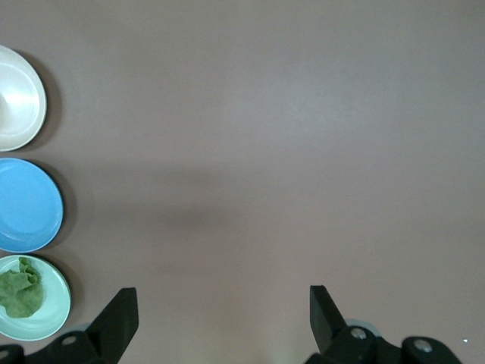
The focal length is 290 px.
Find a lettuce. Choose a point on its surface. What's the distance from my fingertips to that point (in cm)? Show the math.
Where the fingertips would meet: at (225, 290), depth ≈ 16.4 cm
Lettuce: at (19, 293), depth ≈ 62.5 cm
Forward = object depth − fingertip depth = 62.5 − 16.4 = 46.1 cm
Right of the fingertips ≈ -47.3 cm
Down from the fingertips ≈ 17.6 cm
Straight-line distance = √(forward² + right² + down²) = √(46.1² + (-47.3)² + 17.6²) = 68.4 cm
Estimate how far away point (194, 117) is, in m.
0.582
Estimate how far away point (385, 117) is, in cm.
57.3
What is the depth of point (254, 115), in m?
0.580
